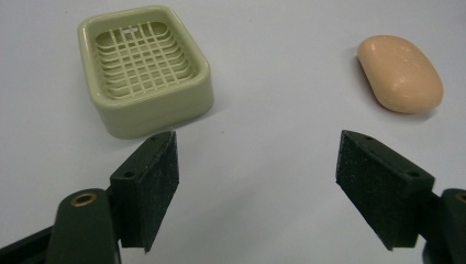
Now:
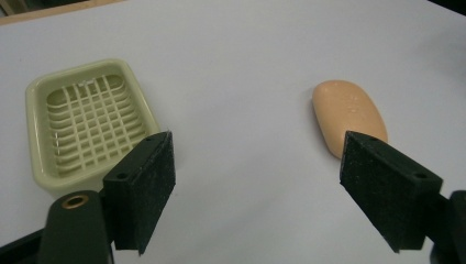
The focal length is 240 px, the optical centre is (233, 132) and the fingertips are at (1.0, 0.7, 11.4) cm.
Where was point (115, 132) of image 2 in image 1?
[163, 72]
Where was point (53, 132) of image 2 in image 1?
[103, 68]
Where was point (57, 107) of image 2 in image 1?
[106, 48]
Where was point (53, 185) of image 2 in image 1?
[107, 104]
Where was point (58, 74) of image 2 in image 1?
[106, 16]
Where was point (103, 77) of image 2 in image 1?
[148, 24]
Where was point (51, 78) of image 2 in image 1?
[99, 20]
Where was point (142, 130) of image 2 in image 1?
[189, 70]
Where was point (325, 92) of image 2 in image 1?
[372, 49]
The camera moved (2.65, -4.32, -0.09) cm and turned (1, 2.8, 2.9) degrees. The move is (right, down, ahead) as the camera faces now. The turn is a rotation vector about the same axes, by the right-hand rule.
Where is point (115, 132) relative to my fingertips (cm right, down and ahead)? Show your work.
Match in image 1: (163, 72)
Lens distortion: small
Without the rotation = (163, 72) rotated by (-1, -2.8, -2.9) degrees = (148, 79)
Parallax in y = 79 − 132 = -53 px
Pixels from centre = 79 − 132 = -53 px
Depth = (focal length × move down − pixels from centre × move ahead) / parallax = (240 × (-4.32) − (-53) × (-0.09)) / (-53) = (-1036.8 − 4.77) / (-53) = -1041.57 / (-53) = 19.7 cm
Right of the camera = (x − centre x) × depth / focal length = (115 − 233) × 19.7 / 240 = -9.7 cm
Down from the camera = (y − centre y) × depth / focal length = (132 − 132) × 19.7 / 240 = 0.0 cm
Offset = (right, down, depth) − fingertips = (-9.7, 0.0, 19.7) − (1.0, 0.7, 11.4) = (-10.7, -0.7, 8.3) cm
Would closing now pinch that exact spot? no
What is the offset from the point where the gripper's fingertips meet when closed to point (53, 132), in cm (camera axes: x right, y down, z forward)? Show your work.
Match in image 1: (103, 68)
Lens distortion: small
Without the rotation = (103, 68) rotated by (-1, -2.8, -2.9) degrees = (85, 78)
Parallax in y = 78 − 132 = -54 px
Pixels from centre = 78 − 132 = -54 px
Depth = (focal length × move down − pixels from centre × move ahead) / parallax = (240 × (-4.32) − (-54) × (-0.09)) / (-54) = (-1036.8 − 4.86) / (-54) = -1041.66 / (-54) = 19.3 cm
Right of the camera ≈ -14.7 cm
Down from the camera ≈ 0.0 cm
Offset = (right, down, depth) − fingertips = (-14.7, 0.0, 19.3) − (1.0, 0.7, 11.4) = (-15.7, -0.7, 7.9) cm
Would closing now pinch that exact spot? no
